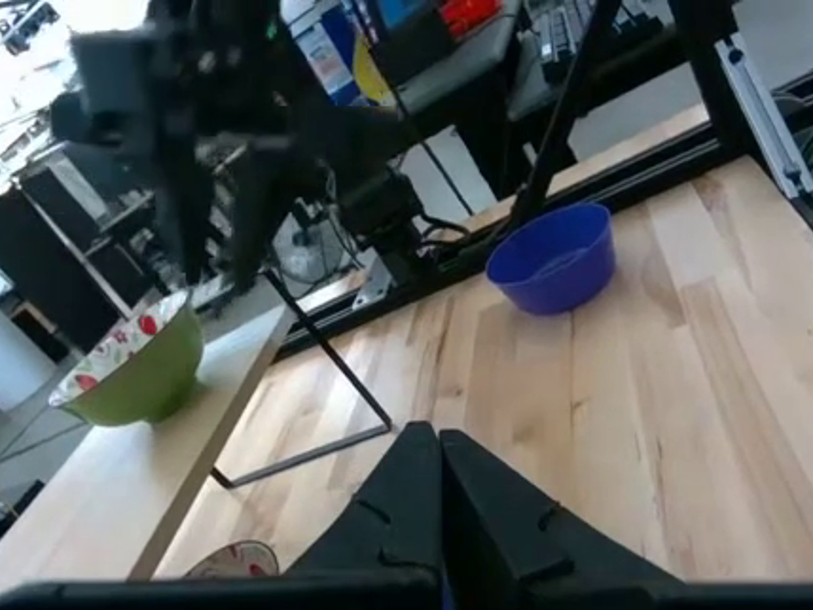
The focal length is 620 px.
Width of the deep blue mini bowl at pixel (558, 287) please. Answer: About 98 millimetres
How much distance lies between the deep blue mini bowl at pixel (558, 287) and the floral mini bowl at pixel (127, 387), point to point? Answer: About 337 millimetres
